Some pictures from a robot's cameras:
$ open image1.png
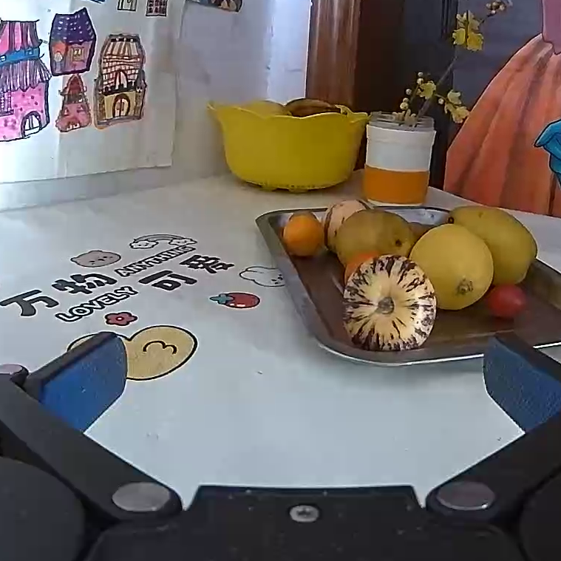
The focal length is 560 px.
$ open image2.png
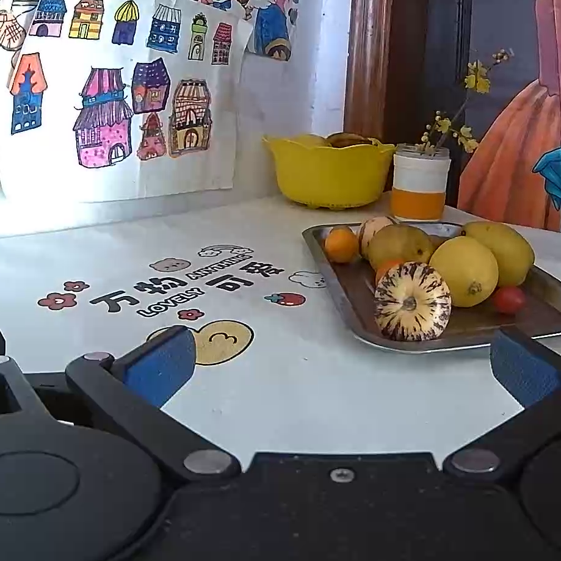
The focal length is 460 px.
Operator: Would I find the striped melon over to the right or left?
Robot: right
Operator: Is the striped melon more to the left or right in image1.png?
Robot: right
